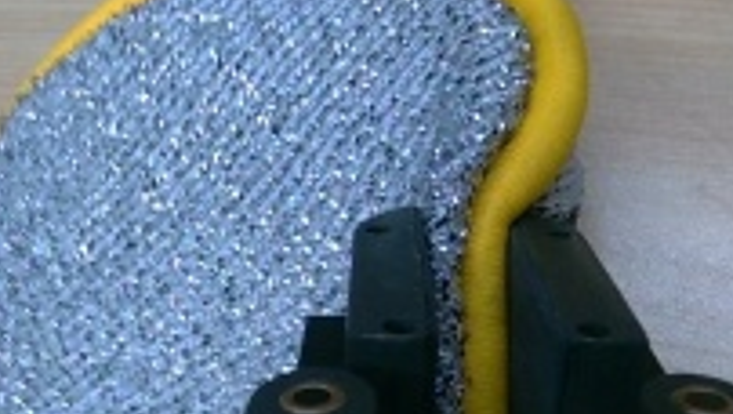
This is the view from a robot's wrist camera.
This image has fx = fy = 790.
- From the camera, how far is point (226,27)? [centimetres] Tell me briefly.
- The estimated depth of point (226,27) from the camera is 11.3cm.
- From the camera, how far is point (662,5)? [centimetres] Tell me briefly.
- The estimated depth of point (662,5) from the camera is 14.3cm.
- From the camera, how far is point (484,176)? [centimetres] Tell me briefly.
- The estimated depth of point (484,176) from the camera is 9.8cm.
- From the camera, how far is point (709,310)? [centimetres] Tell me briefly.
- The estimated depth of point (709,310) from the camera is 11.9cm.
